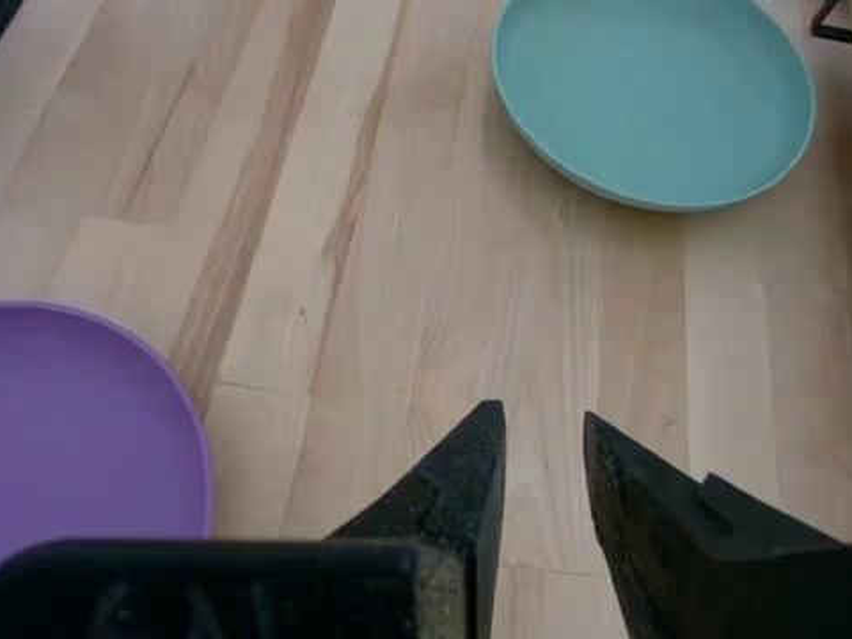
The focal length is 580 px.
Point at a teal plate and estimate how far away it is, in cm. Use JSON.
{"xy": [657, 87], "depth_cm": 36.7}
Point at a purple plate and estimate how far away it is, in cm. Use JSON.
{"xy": [61, 449], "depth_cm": 25.2}
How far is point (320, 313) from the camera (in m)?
0.293
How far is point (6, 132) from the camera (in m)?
0.316
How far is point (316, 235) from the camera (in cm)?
31.0
